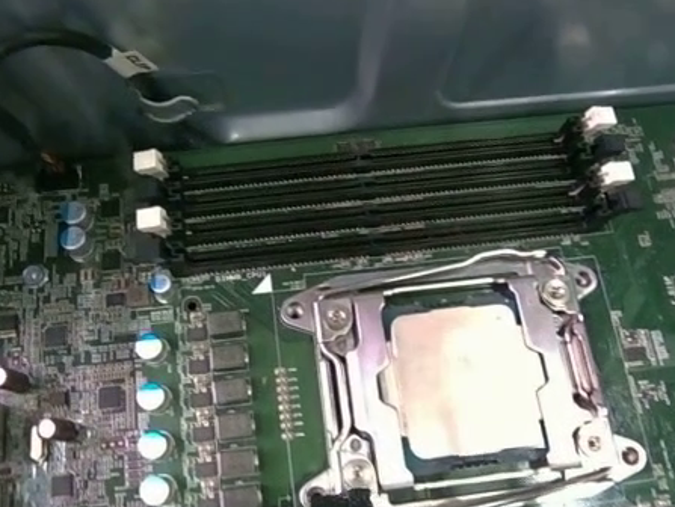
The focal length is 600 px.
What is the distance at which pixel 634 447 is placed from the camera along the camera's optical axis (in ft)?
0.58

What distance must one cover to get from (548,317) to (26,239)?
169 mm

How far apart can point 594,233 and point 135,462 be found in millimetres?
164

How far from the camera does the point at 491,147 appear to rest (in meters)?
0.21

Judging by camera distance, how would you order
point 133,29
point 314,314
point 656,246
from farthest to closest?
point 656,246
point 314,314
point 133,29

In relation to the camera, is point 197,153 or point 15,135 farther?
point 197,153

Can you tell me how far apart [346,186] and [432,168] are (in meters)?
0.03

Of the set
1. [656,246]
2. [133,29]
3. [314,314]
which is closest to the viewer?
[133,29]

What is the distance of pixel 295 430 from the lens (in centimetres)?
17.5

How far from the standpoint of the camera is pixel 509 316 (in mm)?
184

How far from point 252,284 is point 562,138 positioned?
117mm

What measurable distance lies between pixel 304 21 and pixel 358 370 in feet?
0.33

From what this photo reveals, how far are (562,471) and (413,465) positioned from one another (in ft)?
0.14

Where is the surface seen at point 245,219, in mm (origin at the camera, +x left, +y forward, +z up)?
(30, 196, 11)

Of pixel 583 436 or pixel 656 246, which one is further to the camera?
pixel 656 246

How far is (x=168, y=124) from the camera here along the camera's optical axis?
19.6 cm

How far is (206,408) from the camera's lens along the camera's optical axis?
0.576 feet

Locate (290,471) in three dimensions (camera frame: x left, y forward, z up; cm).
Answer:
(1.4, 17.1, -6.4)

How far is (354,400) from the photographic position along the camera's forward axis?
17.5cm

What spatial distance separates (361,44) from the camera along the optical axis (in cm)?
17.8

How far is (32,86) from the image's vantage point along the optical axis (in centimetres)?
16.6

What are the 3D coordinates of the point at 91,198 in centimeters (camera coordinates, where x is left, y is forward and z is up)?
(8.3, 19.9, 1.9)
